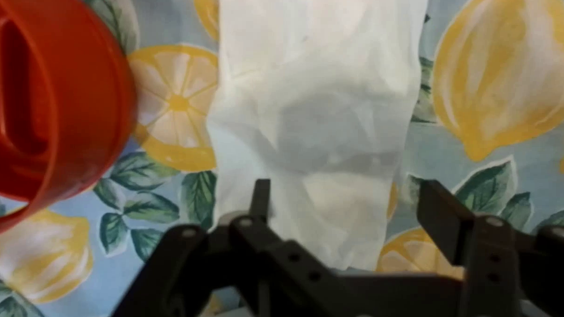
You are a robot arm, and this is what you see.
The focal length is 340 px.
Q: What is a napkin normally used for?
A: Wiping hands or mouths.
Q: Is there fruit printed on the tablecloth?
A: Yes, lemons.
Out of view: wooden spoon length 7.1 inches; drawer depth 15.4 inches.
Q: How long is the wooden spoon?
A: The wooden spoon is 7.1 inches long.
Q: Report the depth value at the spot @ (87,109). Give it in centimetres. A rough figure will do. Digits only.
A: 15
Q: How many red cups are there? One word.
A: One
